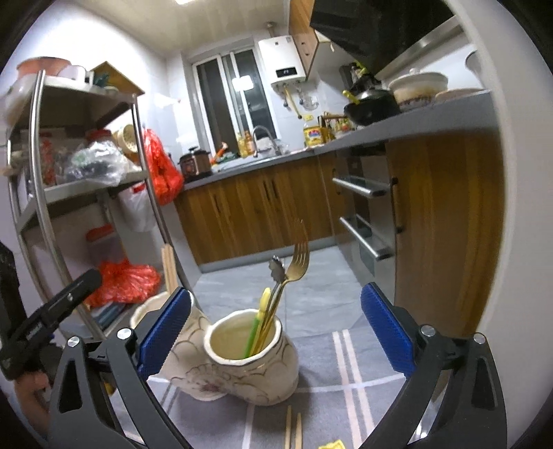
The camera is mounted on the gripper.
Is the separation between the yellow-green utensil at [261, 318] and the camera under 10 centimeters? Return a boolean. False
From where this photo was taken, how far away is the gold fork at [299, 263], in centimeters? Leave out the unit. 20.1
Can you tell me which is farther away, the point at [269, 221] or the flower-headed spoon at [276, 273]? point at [269, 221]
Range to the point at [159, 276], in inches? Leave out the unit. 28.6
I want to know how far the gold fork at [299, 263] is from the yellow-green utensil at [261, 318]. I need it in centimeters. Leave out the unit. 7.3
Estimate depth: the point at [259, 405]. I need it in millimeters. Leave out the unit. 185
